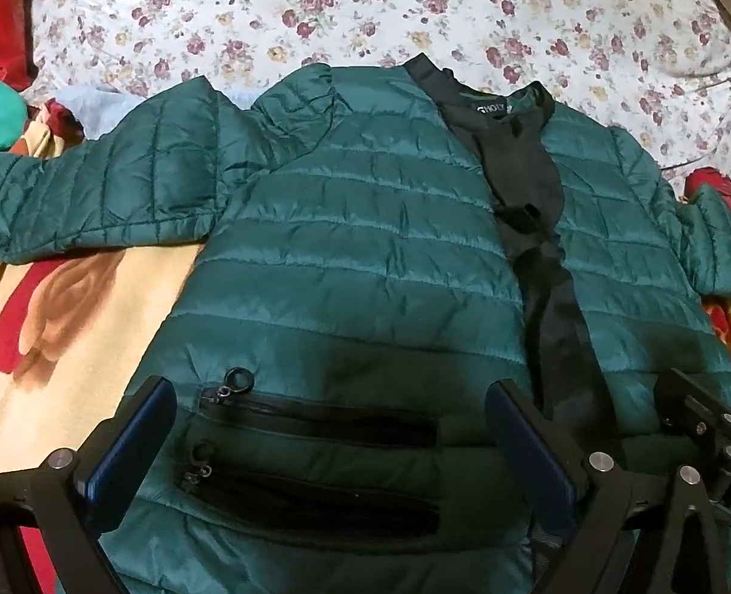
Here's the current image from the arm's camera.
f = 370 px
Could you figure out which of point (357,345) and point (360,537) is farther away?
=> point (357,345)
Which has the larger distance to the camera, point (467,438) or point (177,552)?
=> point (467,438)
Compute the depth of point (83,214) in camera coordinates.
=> about 22.3 cm
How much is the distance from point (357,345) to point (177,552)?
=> about 13.3 cm
